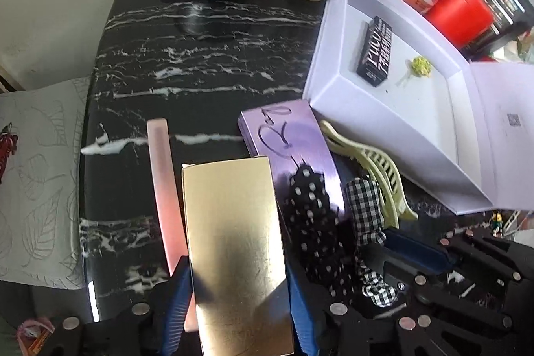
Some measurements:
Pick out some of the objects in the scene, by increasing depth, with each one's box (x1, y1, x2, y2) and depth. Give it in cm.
pink stick: [147, 118, 198, 332], 13.8 cm
purple box: [238, 100, 344, 214], 15.0 cm
small black box: [357, 16, 392, 87], 17.1 cm

